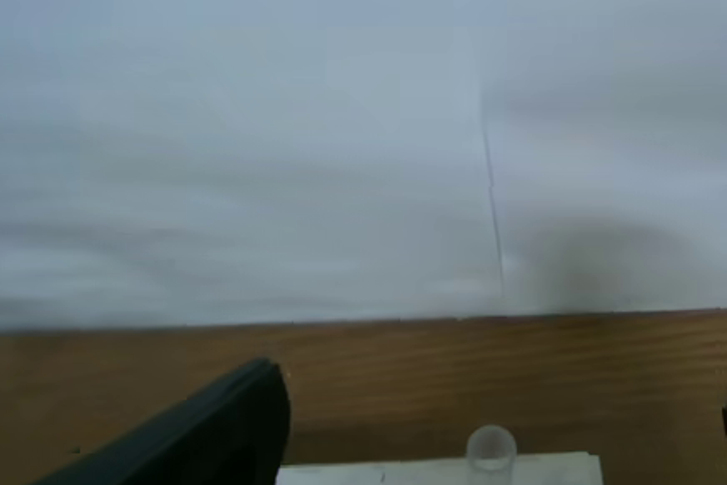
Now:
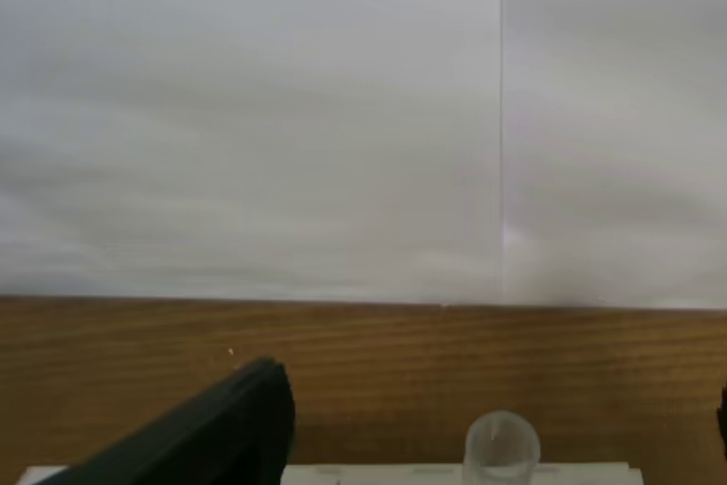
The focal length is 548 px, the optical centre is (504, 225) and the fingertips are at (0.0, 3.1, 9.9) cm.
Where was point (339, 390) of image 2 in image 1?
[376, 396]
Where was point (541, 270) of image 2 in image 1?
[540, 287]
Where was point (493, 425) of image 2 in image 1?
[485, 435]
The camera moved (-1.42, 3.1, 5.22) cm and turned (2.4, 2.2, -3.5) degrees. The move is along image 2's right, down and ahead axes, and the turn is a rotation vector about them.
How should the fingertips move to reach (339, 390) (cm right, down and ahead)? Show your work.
In image 1: (376, 396)
Lens distortion: small
Corrected for the turn = (376, 396) rotated by (-2.4, -2.2, 3.5) degrees = (340, 414)
Disparity in y = 414 − 390 = 24 px
Pixels from centre = 414 − 225 = 189 px
Depth = (focal length × move down − pixels from centre × move ahead) ÷ disparity = (548 × 3.1 − 189 × 5.22) ÷ 24 = (1698.8 − 986.58) ÷ 24 = 712.22 ÷ 24 = 29.7 cm
Right of the camera = (x − centre x) × depth ÷ focal length = (339 − 504) × 29.7 ÷ 548 = -8.9 cm
Down from the camera = (y − centre y) × depth ÷ focal length = (390 − 225) × 29.7 ÷ 548 = 8.9 cm
From the fingertips = (right, down, depth) − fingertips = (-8.9, 8.9, 29.7) − (0.0, 3.1, 9.9) = (-8.9, 5.8, 19.8) cm
Between the fingers? no
